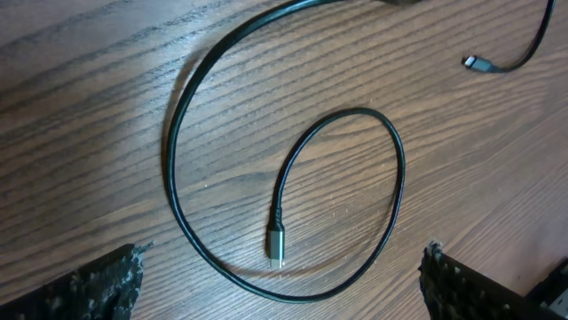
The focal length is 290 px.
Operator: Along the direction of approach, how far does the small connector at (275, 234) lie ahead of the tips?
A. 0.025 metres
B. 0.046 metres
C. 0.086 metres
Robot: C.
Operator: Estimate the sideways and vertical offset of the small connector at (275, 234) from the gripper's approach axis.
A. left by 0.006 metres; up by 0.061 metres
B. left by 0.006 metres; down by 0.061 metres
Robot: B.
